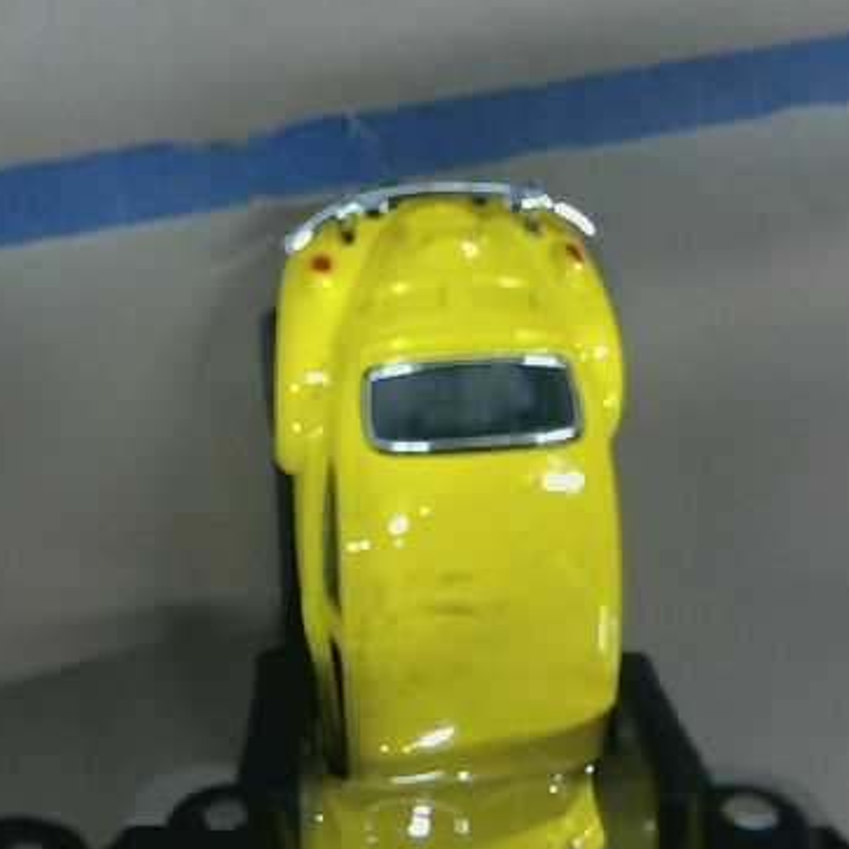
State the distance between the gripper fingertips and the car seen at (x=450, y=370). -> 5.9 centimetres
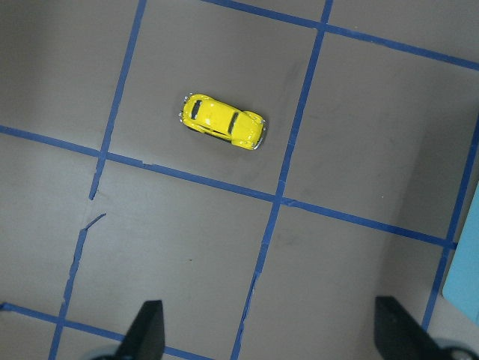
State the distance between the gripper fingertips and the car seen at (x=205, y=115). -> 32.8 centimetres
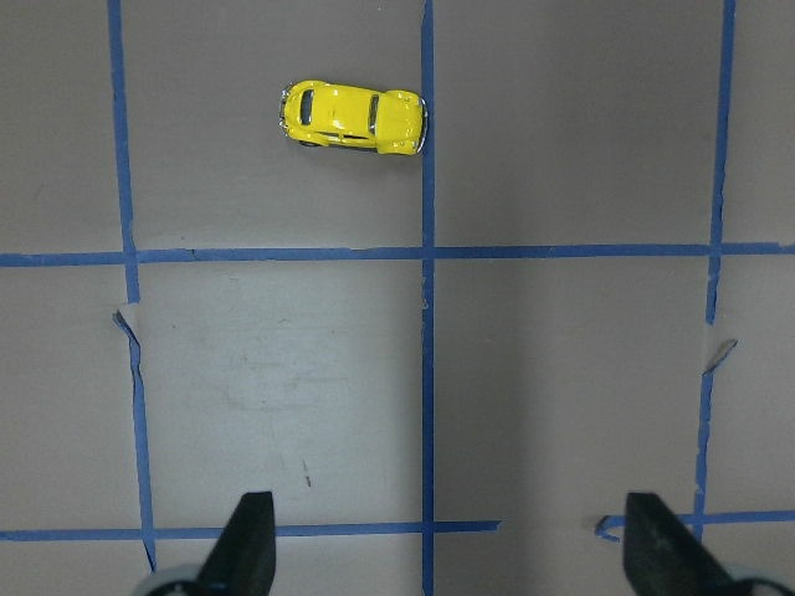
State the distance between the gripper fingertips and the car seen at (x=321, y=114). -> 33.9 centimetres
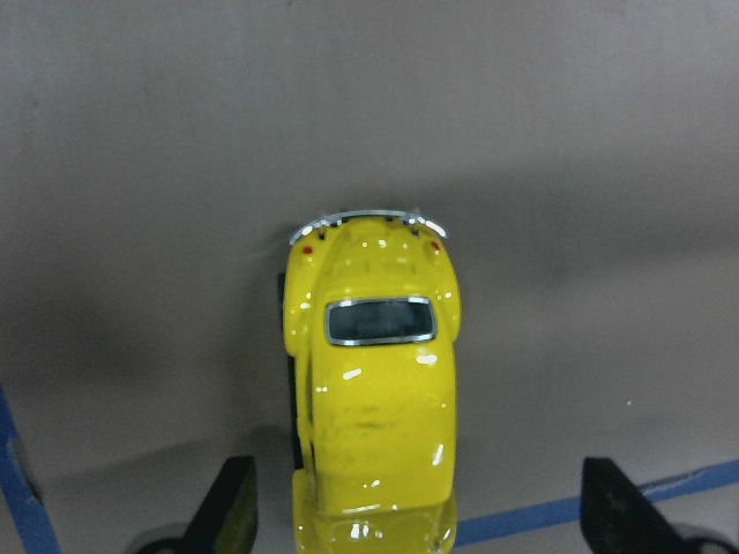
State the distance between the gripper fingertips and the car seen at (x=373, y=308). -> 6.0 centimetres
